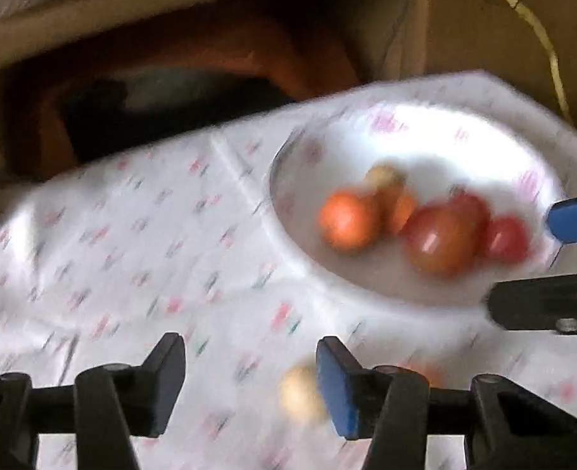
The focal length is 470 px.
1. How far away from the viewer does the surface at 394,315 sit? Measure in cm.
24.4 cm.
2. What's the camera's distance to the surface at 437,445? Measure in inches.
7.6 in.
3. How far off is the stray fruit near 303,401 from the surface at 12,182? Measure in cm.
28.6 cm.
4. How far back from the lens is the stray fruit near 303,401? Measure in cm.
19.6 cm.
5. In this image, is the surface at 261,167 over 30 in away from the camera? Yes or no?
No.
